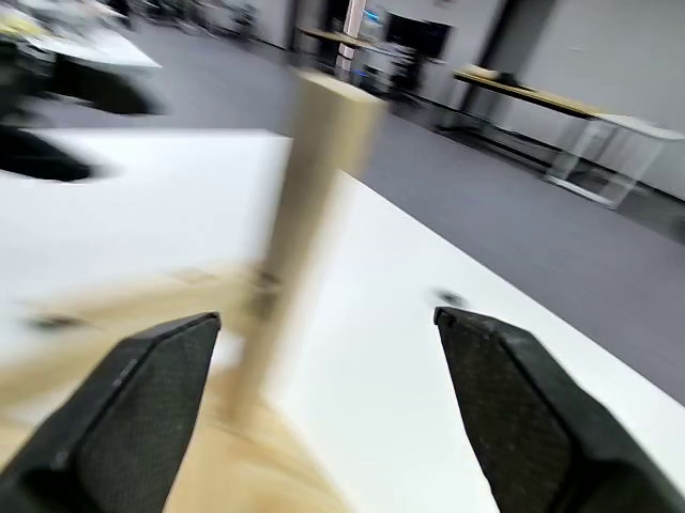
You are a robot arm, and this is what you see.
Work out how far the upright leg at (x=305, y=223) is from the camera's viewpoint. Answer: The camera's distance to the upright leg at (x=305, y=223) comes out to 14.8 cm.
Looking at this photo, is the spot at (x=262, y=279) farther from the camera than the spot at (x=161, y=451)? True or false? Answer: True.
What depth would a depth sensor at the camera report for the spot at (x=271, y=295)? Answer: The spot at (x=271, y=295) lies at roughly 17.5 cm from the camera.
Give me the direct distance from the spot at (x=329, y=111) to the upright leg at (x=305, y=223). Answer: The upright leg at (x=305, y=223) lies at a distance from the spot at (x=329, y=111) of about 5.0 cm.
What is the distance between the camera and the spot at (x=501, y=295)? Answer: Measured from the camera, the spot at (x=501, y=295) is 44.7 cm away.
Depth to the spot at (x=101, y=424), please. Answer: Looking through the camera, the spot at (x=101, y=424) is about 5.9 cm away.
